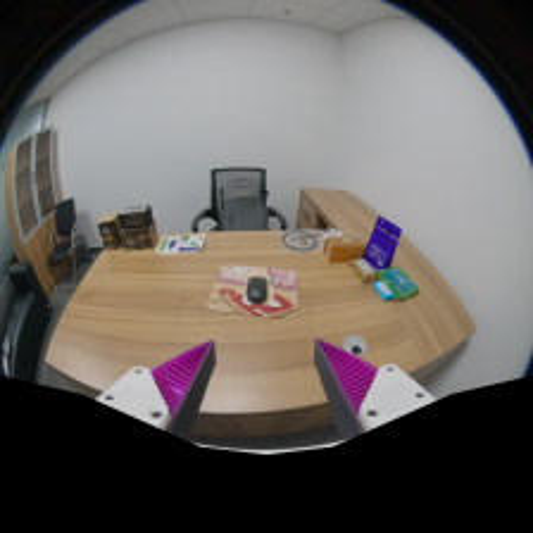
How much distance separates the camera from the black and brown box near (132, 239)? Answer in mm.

728

